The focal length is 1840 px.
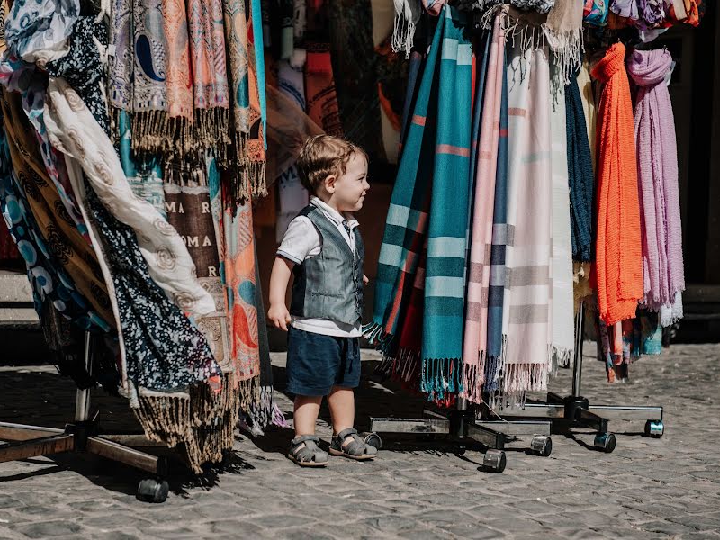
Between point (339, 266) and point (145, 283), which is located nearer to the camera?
point (145, 283)

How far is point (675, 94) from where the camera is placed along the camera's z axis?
18893 millimetres

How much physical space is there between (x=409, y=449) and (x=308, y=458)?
892 millimetres

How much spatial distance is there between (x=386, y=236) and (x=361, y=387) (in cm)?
345

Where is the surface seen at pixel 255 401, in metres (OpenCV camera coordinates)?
(-0.37, 0.46, 6.46)

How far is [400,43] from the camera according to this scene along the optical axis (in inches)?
297

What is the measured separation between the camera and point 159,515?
5565 millimetres

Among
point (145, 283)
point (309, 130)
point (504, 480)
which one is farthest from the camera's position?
point (309, 130)

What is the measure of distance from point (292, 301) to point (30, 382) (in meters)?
3.43

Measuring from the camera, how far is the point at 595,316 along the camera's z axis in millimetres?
8449

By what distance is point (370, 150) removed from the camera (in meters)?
11.7

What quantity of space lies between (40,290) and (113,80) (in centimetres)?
94

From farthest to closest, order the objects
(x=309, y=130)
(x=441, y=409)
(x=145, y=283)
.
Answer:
1. (x=309, y=130)
2. (x=441, y=409)
3. (x=145, y=283)

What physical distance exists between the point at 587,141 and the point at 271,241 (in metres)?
4.49

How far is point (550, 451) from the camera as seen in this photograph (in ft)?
25.0

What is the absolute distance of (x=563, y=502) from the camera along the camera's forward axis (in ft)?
20.6

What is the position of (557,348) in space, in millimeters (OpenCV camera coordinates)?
(780, 311, 7260)

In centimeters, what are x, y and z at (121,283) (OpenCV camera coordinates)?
(-73, 4, 562)

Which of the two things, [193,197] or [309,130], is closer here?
[193,197]

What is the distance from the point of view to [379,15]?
799 cm

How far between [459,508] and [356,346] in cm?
160

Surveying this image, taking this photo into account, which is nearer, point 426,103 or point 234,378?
point 234,378

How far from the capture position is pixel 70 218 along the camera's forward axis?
19.2ft
